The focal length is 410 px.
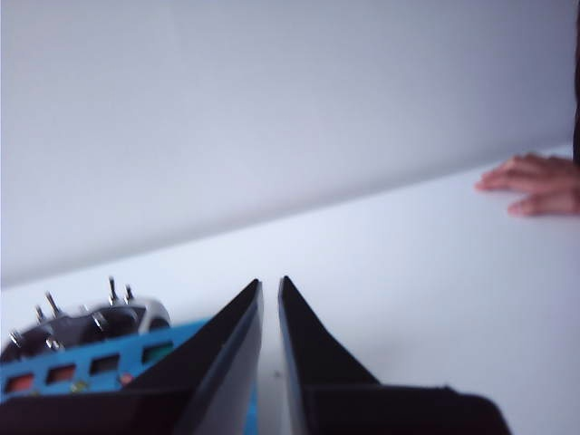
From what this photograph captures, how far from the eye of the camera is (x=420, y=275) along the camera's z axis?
40.9cm

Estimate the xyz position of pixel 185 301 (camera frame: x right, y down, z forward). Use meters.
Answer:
(-0.126, 0.098, 0.475)

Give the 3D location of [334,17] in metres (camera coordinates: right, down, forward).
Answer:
(0.047, -0.235, 0.490)

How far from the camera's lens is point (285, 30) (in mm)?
493

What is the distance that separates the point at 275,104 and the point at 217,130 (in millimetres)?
83

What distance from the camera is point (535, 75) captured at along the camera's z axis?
540 millimetres

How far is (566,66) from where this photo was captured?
21.14 inches

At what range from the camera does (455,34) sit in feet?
1.675

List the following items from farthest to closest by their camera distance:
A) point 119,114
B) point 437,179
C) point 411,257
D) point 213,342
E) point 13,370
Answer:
point 437,179 → point 119,114 → point 411,257 → point 13,370 → point 213,342

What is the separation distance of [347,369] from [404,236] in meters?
0.418

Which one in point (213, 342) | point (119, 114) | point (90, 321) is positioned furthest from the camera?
point (119, 114)

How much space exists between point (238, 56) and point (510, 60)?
0.345 m

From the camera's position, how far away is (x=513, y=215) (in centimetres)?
45.8

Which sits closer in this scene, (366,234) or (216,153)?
(366,234)

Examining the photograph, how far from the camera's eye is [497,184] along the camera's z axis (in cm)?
49.6

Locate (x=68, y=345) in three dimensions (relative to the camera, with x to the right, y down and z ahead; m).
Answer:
(-0.202, 0.116, 0.370)

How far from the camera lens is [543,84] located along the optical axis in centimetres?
54.7

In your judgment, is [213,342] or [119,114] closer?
[213,342]

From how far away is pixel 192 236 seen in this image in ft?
2.032

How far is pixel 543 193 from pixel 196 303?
39.8cm

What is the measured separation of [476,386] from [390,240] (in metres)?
0.202

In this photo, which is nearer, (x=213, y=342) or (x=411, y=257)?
(x=213, y=342)

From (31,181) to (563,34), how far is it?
721 mm
